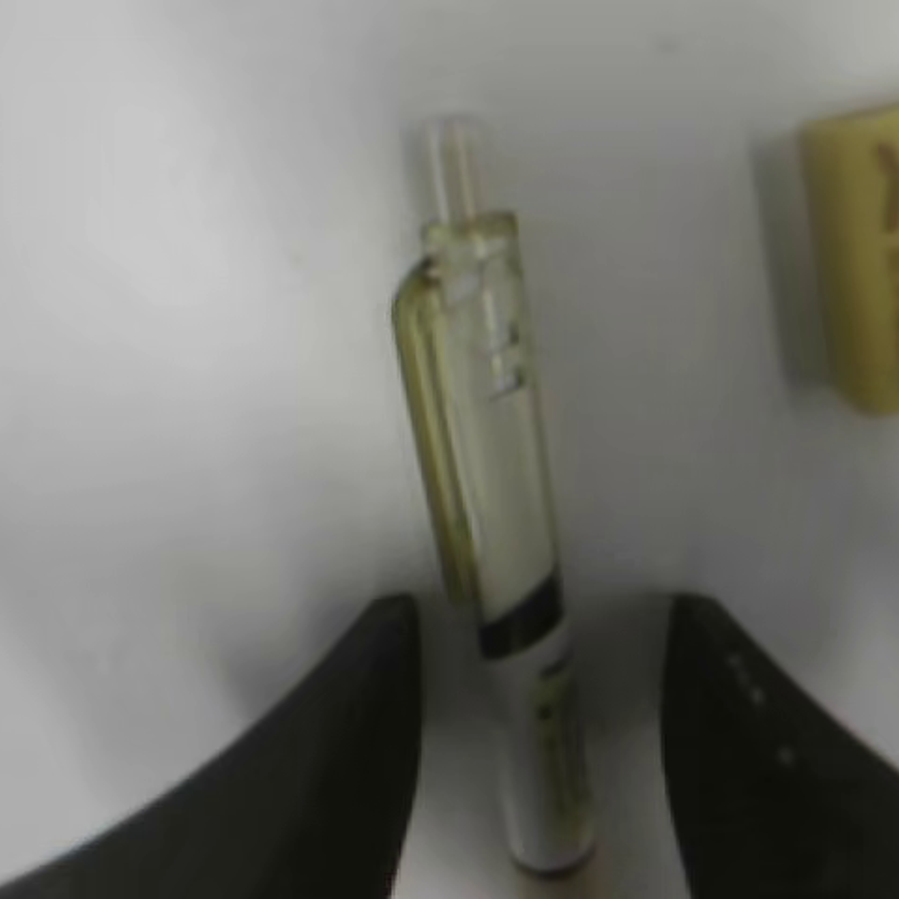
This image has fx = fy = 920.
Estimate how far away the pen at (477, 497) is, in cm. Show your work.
True span ≈ 1.5 cm
Opposite edges: (427, 504), (552, 487)
Span in pixels = √((552 − 427)² + (504 − 487)²) = 126 px
Distance = focal length × true span ÷ span in pixels = 920 × 1.5 ÷ 126 = 11.0 cm
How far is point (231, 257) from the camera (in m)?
0.107
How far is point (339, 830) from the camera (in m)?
0.078
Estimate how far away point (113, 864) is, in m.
0.064
